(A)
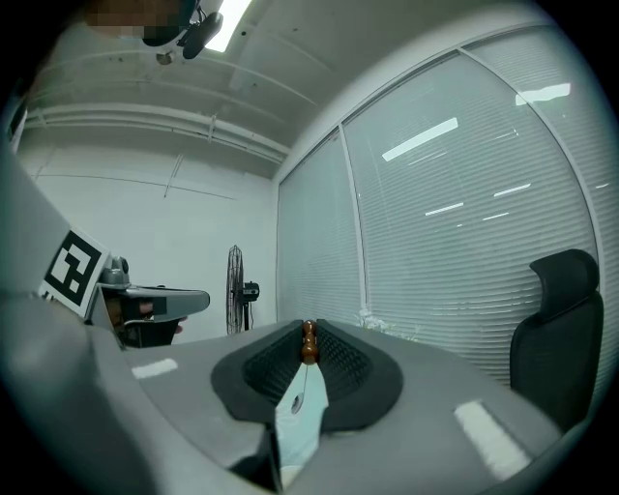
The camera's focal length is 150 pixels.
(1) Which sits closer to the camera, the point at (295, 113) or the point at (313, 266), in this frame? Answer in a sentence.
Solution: Between the point at (295, 113) and the point at (313, 266), the one more in the foreground is the point at (313, 266).
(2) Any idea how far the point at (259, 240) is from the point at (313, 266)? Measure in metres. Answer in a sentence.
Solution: Between the point at (259, 240) and the point at (313, 266), the distance is 0.94 metres.
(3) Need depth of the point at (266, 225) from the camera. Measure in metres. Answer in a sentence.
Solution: Along the camera's viewing axis, the point at (266, 225) is 1.84 metres out.
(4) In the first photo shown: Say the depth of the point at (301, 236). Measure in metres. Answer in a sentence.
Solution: The depth of the point at (301, 236) is 1.30 metres.
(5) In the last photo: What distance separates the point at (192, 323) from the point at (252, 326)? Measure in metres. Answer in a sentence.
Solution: Taking depth into account, the point at (192, 323) and the point at (252, 326) are 0.64 metres apart.
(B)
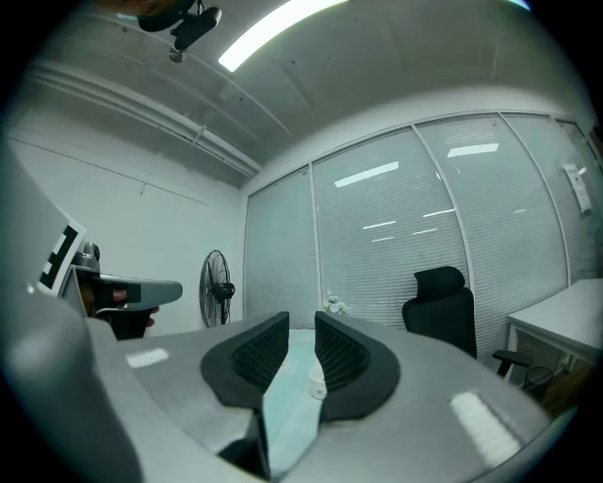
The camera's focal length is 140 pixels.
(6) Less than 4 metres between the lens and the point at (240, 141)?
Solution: yes
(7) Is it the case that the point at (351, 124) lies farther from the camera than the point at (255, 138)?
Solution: no
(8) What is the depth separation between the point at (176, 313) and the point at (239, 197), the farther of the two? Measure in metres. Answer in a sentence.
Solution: Relative to the point at (176, 313), the point at (239, 197) is further back by 1.05 metres.
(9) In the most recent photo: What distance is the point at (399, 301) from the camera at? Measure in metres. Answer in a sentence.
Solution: Seen from the camera, the point at (399, 301) lies at a depth of 0.80 metres.
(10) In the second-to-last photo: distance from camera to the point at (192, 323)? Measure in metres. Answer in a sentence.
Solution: Measured from the camera, the point at (192, 323) is 1.16 metres away.
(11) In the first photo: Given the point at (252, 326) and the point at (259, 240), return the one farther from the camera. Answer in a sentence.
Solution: Checking the point at (252, 326) against the point at (259, 240), the farther from the camera turns out to be the point at (259, 240).
